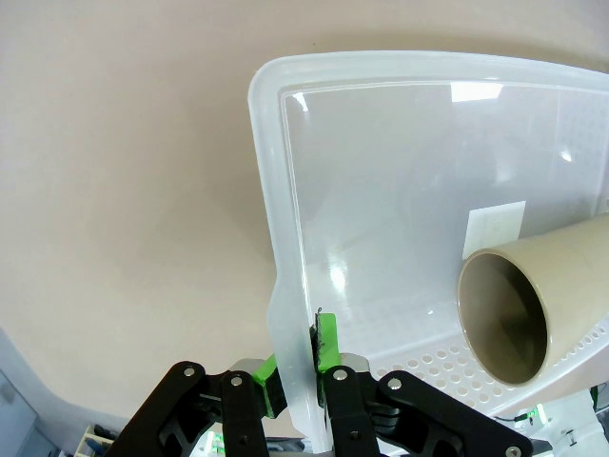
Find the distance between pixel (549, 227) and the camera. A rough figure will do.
From the lens, pixel (549, 227) is about 0.22 m away.
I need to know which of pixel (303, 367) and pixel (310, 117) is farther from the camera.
Measured from the camera, the farther of pixel (303, 367) and pixel (310, 117) is pixel (310, 117).
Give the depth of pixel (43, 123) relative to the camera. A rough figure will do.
In camera coordinates, pixel (43, 123) has a depth of 0.21 m.
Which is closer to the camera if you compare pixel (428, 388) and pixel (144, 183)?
In this photo, of pixel (428, 388) and pixel (144, 183), the one closer to the camera is pixel (428, 388).
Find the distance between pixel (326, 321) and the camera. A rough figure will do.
The distance from the camera to pixel (326, 321) is 0.13 m.
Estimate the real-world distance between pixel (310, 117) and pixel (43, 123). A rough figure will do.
The real-world distance between pixel (310, 117) and pixel (43, 123) is approximately 0.21 m.
